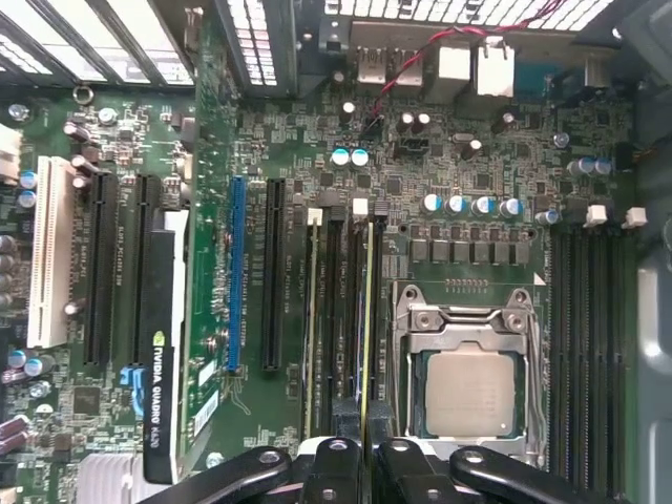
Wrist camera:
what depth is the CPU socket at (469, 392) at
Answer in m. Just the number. 0.199
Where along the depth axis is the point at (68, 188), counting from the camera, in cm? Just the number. 19.2
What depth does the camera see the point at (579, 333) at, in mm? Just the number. 210
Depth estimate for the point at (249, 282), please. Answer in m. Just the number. 0.203
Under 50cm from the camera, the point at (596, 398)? yes
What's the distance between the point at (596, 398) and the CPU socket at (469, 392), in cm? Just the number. 6.7
